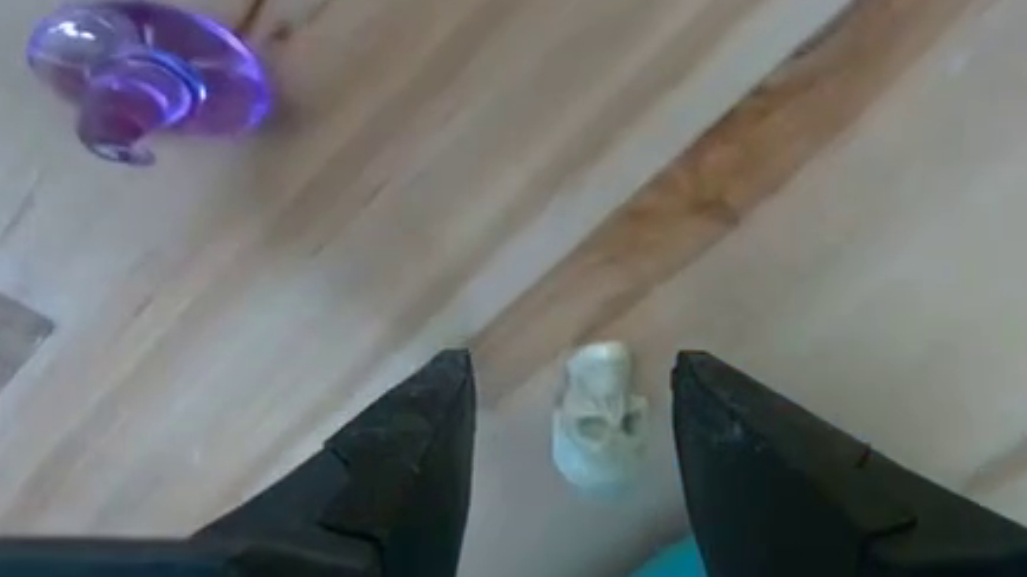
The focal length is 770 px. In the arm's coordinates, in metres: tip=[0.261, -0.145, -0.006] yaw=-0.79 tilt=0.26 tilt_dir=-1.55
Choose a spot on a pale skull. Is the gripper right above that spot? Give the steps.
Pale skull: pixel (595, 419)
Where the gripper would land: (568, 356)
Offset right in the image ~ 0.005 m
Offset up in the image ~ -0.013 m
Image right, in the arm's axes = (cos(yaw), sin(yaw)) = (cos(-0.79), sin(-0.79)) = (0.704, -0.710)
Image up, in the arm's axes = (-sin(yaw), cos(yaw)) = (0.710, 0.704)
Move = offset right * image right + offset up * image up = 0.005 * (0.704, -0.710) + (-0.013) * (0.710, 0.704) = (-0.006, -0.013) m
Goal = tip + move = (0.261, -0.145) + (-0.006, -0.013) = (0.255, -0.158) m
Length of the move = sqrt((-0.006)**2 + (-0.013)**2) = 0.014 m
Lined up (within 0.02 m)? 0.014 < 0.02, so yes
